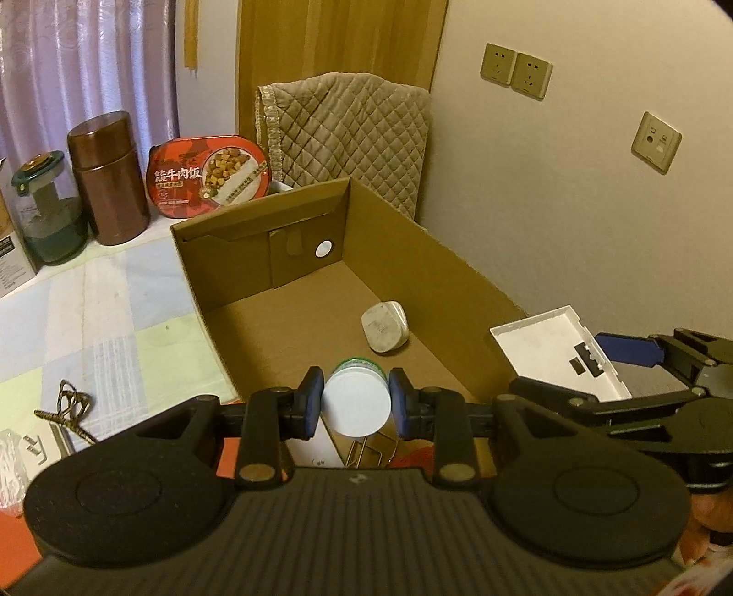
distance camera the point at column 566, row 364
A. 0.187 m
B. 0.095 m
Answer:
A
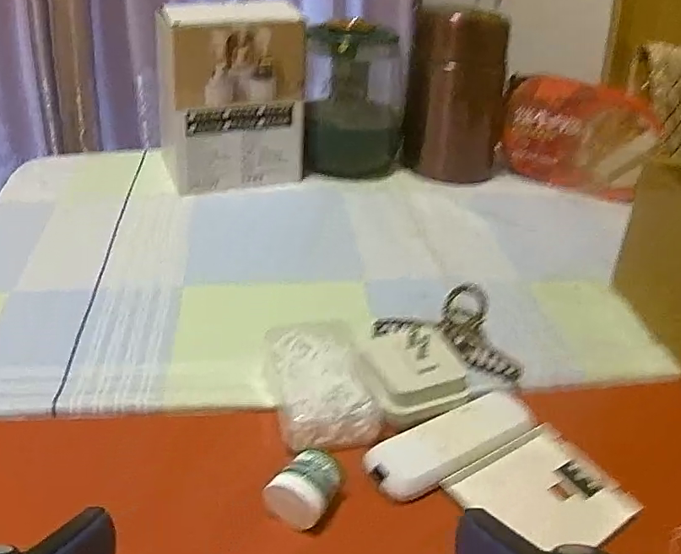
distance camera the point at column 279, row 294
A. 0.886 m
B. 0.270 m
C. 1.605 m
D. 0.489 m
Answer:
D
